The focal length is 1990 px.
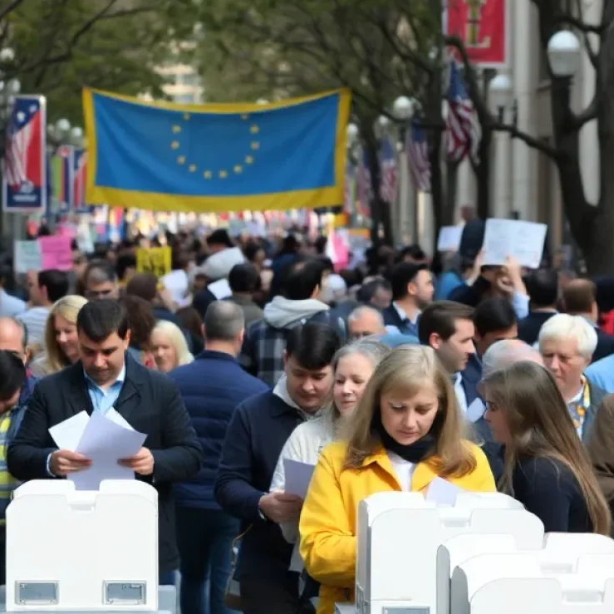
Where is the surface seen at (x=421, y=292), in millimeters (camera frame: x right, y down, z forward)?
(811, -100, 14059)

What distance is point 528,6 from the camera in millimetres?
46887

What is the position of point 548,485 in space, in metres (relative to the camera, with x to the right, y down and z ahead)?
(0.83, 0.61, 6.80)

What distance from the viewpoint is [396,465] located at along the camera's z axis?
264 inches

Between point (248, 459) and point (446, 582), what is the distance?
3.21m

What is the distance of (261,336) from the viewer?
13033 mm

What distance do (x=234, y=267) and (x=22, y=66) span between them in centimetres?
2558

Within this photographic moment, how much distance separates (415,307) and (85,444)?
634 centimetres

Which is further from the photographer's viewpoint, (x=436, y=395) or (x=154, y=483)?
(x=154, y=483)

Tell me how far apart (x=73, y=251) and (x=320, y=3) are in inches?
384

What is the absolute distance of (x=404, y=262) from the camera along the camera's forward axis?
14079 mm

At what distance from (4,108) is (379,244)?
931cm

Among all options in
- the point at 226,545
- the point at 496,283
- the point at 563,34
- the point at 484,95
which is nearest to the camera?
the point at 226,545

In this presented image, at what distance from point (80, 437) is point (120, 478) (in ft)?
0.76

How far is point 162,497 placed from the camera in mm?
8947

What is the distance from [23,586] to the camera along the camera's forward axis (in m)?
6.62

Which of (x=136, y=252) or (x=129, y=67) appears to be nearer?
(x=136, y=252)

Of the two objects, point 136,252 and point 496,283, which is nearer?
point 496,283

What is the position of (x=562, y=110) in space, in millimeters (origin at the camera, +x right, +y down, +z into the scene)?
(2943, -2255, 22888)

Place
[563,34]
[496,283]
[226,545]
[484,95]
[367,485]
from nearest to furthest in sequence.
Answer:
1. [367,485]
2. [226,545]
3. [496,283]
4. [563,34]
5. [484,95]

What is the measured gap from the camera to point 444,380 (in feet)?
22.0

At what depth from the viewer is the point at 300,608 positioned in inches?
300

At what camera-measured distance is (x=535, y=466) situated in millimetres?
6844
